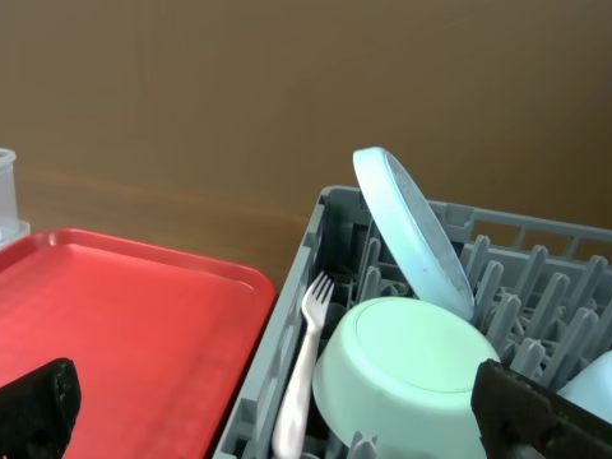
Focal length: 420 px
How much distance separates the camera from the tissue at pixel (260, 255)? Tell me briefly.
There isn't a tissue in this view.
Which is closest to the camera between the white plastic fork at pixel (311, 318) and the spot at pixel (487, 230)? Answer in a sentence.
Between the white plastic fork at pixel (311, 318) and the spot at pixel (487, 230), the one that comes first in depth is the white plastic fork at pixel (311, 318).
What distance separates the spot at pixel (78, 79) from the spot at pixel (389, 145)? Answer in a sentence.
The straight-line distance between the spot at pixel (78, 79) and the spot at pixel (389, 145) is 18.7 in.
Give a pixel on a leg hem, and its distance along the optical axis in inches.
There isn't a leg hem in this view.
